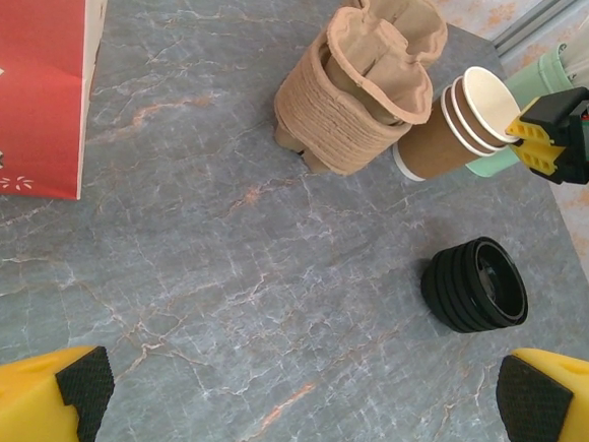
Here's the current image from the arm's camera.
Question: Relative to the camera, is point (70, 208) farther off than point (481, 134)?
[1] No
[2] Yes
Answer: 1

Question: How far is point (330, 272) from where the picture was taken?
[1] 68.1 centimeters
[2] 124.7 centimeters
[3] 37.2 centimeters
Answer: 3

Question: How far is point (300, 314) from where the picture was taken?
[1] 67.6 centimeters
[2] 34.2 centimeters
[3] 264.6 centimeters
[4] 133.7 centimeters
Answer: 2

